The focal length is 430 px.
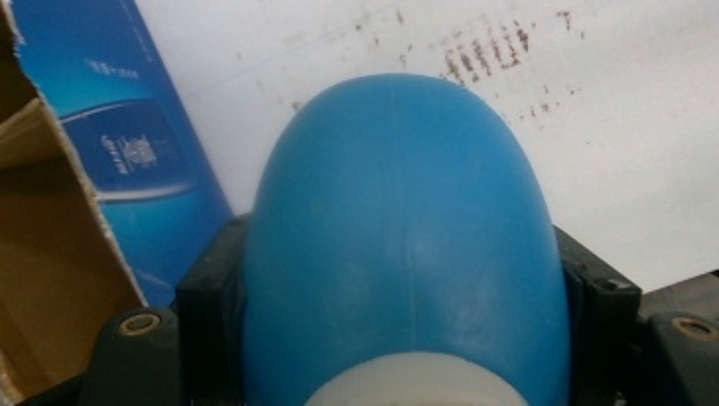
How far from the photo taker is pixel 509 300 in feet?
0.232

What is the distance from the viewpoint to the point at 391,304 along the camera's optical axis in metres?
0.067

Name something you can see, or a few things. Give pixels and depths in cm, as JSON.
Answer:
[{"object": "box", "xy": [42, 213], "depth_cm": 27.2}, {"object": "bottle", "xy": [400, 243], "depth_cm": 7.0}]

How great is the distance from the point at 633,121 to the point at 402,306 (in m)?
0.357

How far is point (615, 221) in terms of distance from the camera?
1.191 feet

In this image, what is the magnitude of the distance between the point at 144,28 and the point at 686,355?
36.2 centimetres

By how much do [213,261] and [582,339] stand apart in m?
0.070

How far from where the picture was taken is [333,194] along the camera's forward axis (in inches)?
2.96

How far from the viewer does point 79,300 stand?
0.276 meters

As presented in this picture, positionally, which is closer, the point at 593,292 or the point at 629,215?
the point at 593,292

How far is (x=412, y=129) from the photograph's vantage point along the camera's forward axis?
0.081m

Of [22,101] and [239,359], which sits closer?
[239,359]

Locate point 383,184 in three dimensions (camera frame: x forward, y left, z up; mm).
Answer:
(75, -4, 3)

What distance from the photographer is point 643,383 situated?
0.231 ft

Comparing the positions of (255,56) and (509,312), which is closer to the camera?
(509,312)

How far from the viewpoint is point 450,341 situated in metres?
0.065

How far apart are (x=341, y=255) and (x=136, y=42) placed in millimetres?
294

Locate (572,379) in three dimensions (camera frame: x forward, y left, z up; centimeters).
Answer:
(7.9, -3.9, -3.3)
